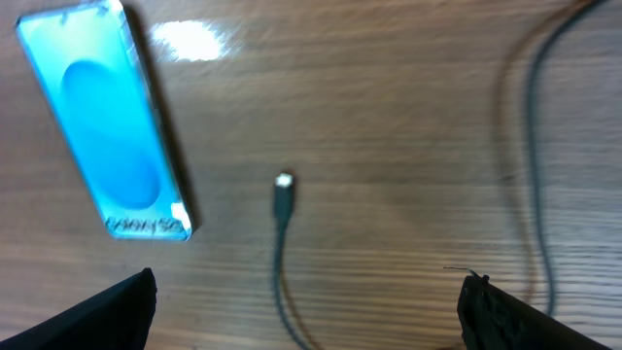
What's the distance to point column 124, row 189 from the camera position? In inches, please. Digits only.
8.1
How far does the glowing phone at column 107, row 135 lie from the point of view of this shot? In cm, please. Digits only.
19.1
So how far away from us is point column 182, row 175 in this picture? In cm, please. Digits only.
20.3
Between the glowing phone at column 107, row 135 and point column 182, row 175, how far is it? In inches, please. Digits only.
1.9
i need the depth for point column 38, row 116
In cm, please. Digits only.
20.4
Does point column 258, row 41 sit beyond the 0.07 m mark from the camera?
Yes.
